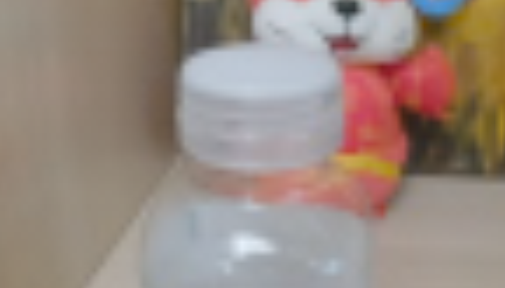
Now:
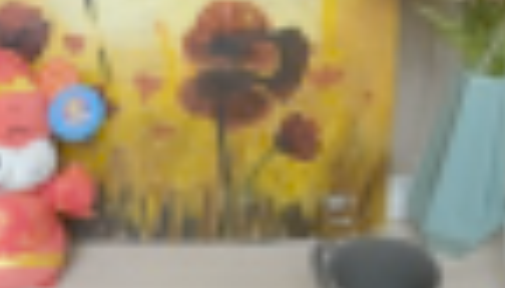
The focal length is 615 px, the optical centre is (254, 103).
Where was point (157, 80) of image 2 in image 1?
out of view
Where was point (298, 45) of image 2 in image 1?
out of view
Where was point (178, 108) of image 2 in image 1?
out of view
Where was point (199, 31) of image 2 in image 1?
out of view
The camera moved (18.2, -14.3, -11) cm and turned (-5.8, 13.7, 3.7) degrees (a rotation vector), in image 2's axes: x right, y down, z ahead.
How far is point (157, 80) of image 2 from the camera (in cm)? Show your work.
In image 1: out of view, so can't triangulate
Depth by eye ≈ 57.5 cm
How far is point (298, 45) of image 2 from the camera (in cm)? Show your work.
In image 1: out of view, so can't triangulate
Depth by eye ≈ 57.7 cm
